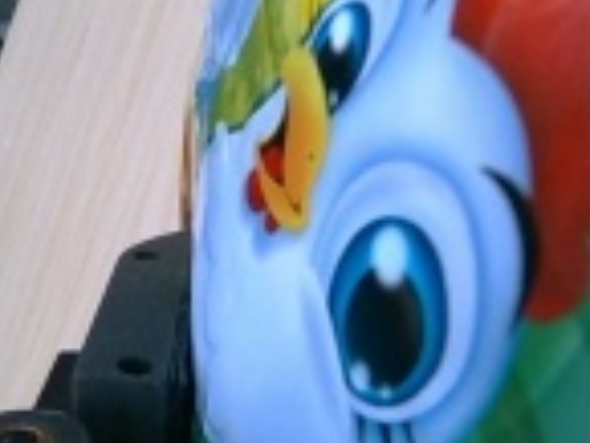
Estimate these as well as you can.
<question>Is the point at (380, 128) less than 3 cm from the camera? Return a boolean.</question>
<answer>False</answer>
<question>What's the distance from my viewpoint to the point at (115, 115)? (in cm) Digits only.</question>
<answer>35.5</answer>
<question>Is the camera more than 10 cm away from the point at (323, 205)? Return a boolean.</question>
<answer>False</answer>
<question>Which is closer to the camera if you compare the point at (343, 176) and the point at (26, 14)?</question>
<answer>point at (343, 176)</answer>
